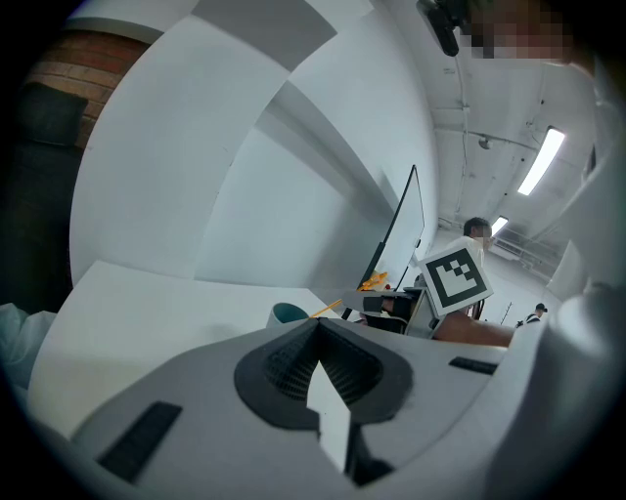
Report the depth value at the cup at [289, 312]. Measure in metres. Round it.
0.29 m
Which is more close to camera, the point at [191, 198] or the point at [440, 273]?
the point at [440, 273]
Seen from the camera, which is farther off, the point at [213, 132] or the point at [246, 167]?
the point at [246, 167]
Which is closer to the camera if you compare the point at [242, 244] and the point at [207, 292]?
the point at [207, 292]
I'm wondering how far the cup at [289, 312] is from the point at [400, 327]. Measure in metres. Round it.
0.21 m
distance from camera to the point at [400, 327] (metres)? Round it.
0.17 m
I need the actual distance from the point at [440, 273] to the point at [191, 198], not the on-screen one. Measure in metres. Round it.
0.50 m
